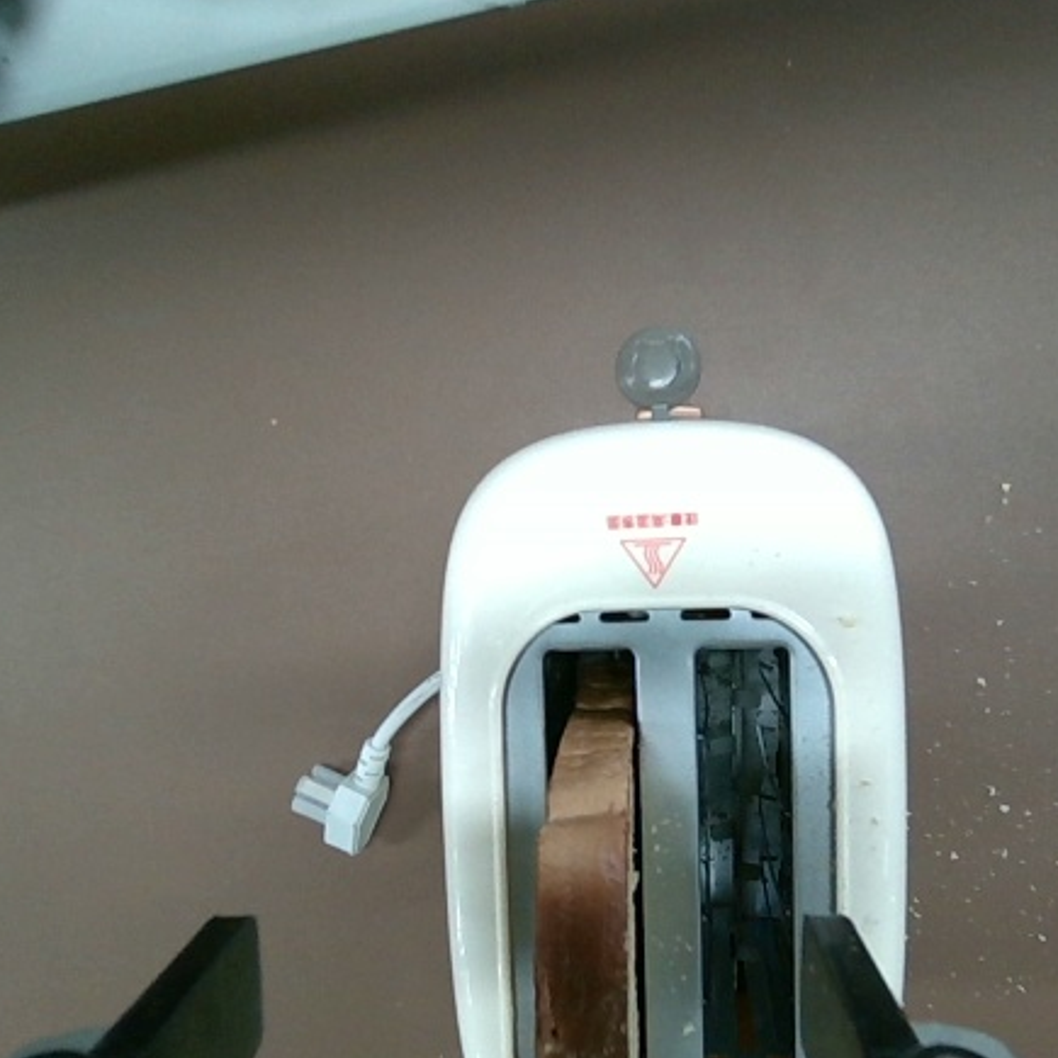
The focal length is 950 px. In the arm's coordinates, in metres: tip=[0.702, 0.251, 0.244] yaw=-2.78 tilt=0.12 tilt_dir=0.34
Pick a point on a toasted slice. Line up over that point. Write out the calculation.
Toasted slice: at (589, 908)
Going straight down, the gripper lands at: (556, 878)
Error right in the image ~ 0.008 m
Error up in the image ~ -0.005 m
Image right, in the arm's axes = (cos(yaw), sin(yaw)) = (cos(-2.78), sin(-2.78)) = (-0.935, -0.354)
Image up, in the arm's axes = (-sin(yaw), cos(yaw)) = (0.354, -0.935)
Move = error right * image right + error up * image up = 0.008 * (-0.935, -0.354) + (-0.005) * (0.354, -0.935) = (-0.009, 0.002) m
Target = tip + move = (0.702, 0.251) + (-0.009, 0.002) = (0.693, 0.253) m
Distance to move = sqrt((-0.009)**2 + 0.002**2) = 0.009 m
Lined up before moving (within 0.02 m)? 0.009 < 0.02, so yes
